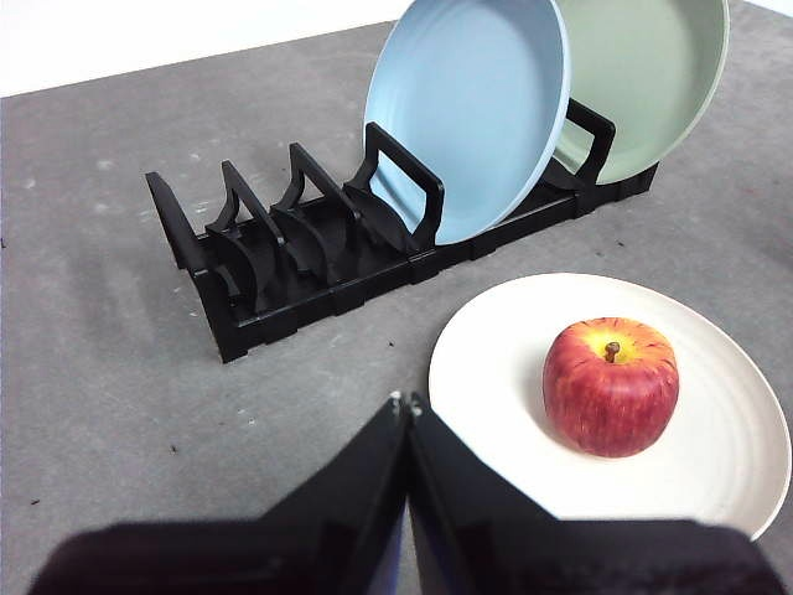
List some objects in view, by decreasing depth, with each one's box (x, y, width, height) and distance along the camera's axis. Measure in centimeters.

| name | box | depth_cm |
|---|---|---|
| light green plate | [555, 0, 174, 183] | 45.8 |
| light blue plate | [364, 0, 206, 244] | 42.0 |
| black dish rack | [146, 99, 512, 264] | 39.5 |
| white plate | [429, 274, 363, 265] | 31.3 |
| red apple | [543, 317, 136, 140] | 28.0 |

